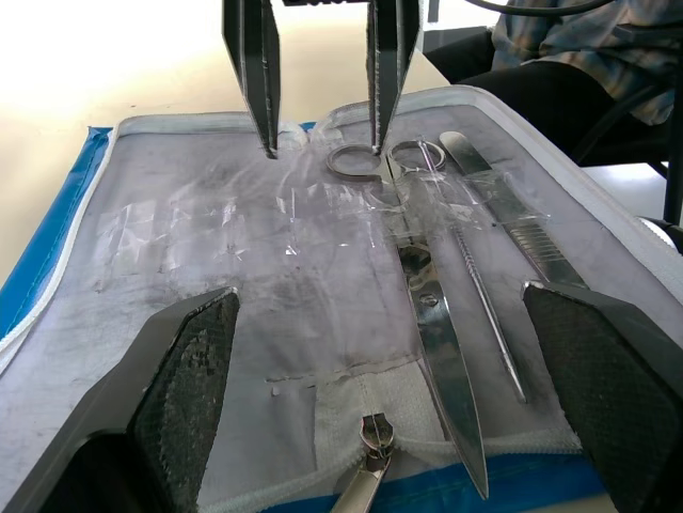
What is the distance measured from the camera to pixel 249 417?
87mm

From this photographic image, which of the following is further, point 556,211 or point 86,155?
point 86,155

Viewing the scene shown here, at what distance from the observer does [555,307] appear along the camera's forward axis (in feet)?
0.269

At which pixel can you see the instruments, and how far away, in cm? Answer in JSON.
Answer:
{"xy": [443, 354], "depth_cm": 9.4}

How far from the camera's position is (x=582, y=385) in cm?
7.4

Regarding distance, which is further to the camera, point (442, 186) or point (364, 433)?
point (442, 186)

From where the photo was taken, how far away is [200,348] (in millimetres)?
75

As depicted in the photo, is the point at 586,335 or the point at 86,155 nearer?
the point at 586,335

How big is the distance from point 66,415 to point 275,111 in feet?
0.321

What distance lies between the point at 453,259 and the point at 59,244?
0.405 ft

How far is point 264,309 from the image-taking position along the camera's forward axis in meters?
0.107

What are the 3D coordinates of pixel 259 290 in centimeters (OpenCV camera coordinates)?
(-2.2, 0.9, 11.2)

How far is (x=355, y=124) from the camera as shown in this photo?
182 millimetres

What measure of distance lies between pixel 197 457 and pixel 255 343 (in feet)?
0.110

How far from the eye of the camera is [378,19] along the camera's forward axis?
0.400 ft

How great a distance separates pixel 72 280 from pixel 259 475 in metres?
0.082

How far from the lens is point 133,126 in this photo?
0.188 meters

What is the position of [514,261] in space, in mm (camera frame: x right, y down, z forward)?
(46, 1, 113)
